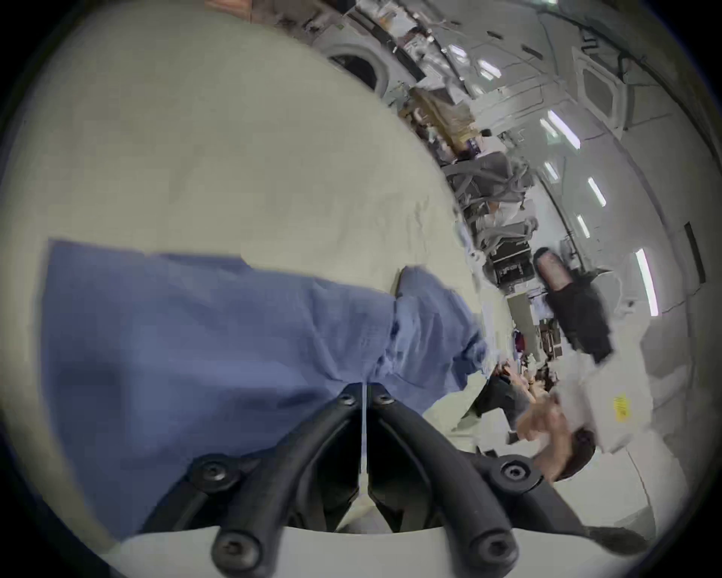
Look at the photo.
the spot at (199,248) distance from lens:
10.2 cm.
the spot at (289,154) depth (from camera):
18.1 cm.
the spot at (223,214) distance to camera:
11.9 cm.
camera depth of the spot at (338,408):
8.2 cm.
